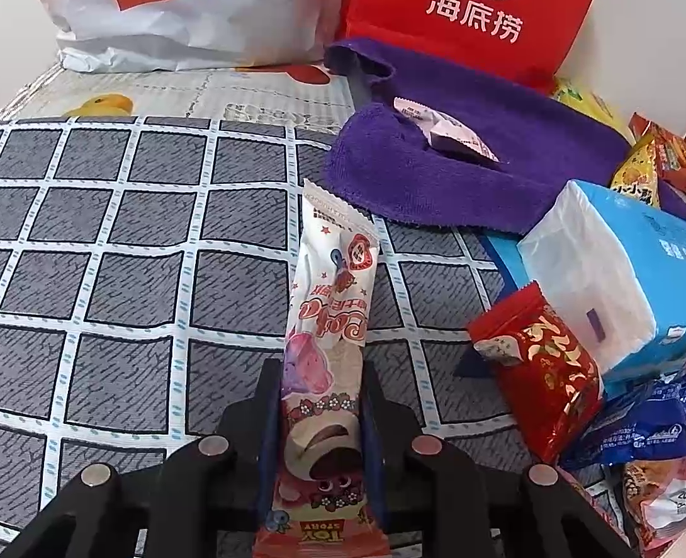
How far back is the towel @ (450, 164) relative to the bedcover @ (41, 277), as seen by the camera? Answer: 0.044 m.
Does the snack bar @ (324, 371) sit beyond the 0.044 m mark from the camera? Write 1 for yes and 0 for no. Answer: 1
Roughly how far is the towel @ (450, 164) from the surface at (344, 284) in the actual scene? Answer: 0.088 m.
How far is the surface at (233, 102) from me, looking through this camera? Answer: 0.238 m.
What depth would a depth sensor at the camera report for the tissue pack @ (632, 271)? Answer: 0.122 m.
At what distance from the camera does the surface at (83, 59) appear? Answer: 0.235 m.
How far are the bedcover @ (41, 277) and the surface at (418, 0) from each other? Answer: 0.344 m.
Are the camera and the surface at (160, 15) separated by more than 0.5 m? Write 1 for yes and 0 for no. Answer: 0
